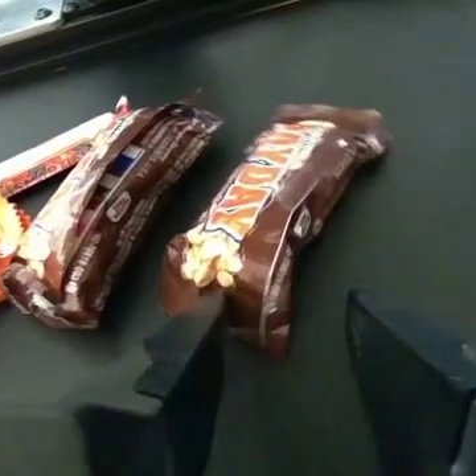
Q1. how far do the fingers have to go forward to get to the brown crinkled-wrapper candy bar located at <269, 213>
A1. 7 mm.

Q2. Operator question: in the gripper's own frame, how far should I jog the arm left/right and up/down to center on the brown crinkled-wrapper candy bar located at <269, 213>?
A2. 6 mm to the left, 26 mm up.

